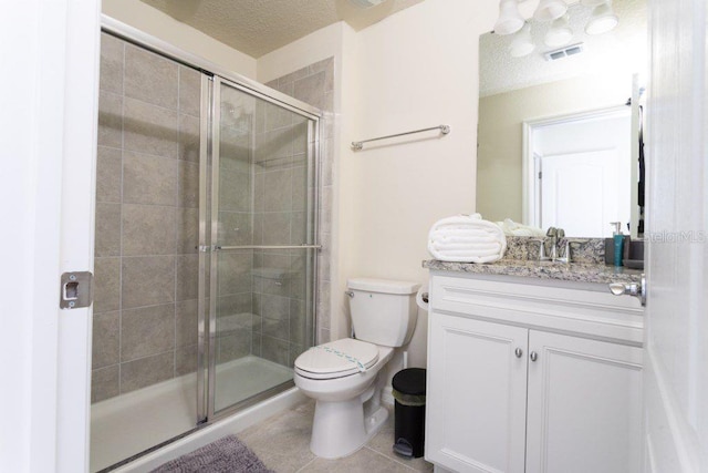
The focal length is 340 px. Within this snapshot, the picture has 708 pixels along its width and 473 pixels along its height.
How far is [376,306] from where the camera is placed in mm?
1868

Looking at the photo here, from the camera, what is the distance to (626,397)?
0.98 m

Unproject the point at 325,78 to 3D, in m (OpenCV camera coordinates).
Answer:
(-0.18, -1.03, 2.19)

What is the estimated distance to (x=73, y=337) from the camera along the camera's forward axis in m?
0.45

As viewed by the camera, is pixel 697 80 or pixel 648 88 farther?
pixel 648 88

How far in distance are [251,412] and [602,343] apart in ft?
5.28

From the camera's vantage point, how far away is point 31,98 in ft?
1.36

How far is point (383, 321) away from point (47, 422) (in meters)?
1.54

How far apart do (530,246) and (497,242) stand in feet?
1.18

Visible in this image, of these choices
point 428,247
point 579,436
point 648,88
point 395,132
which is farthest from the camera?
point 395,132

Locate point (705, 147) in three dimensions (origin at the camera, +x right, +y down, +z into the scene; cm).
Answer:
(27, -7, 25)

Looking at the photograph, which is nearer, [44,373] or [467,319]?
[44,373]

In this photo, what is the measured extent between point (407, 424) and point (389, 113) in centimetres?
170

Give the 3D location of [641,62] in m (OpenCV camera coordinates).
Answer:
(1.17, -0.71, 1.36)

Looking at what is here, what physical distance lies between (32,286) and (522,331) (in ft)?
4.13

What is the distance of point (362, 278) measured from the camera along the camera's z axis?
2.08 m

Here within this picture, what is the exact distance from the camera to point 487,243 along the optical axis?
1335 millimetres

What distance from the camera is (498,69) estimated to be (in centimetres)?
169

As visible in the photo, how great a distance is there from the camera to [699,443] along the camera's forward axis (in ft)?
0.82

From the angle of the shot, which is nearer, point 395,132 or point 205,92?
point 205,92

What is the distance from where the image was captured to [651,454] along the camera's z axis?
50 centimetres

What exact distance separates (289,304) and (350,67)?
1.60 metres

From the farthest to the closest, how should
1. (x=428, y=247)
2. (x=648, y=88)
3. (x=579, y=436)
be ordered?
1. (x=428, y=247)
2. (x=579, y=436)
3. (x=648, y=88)
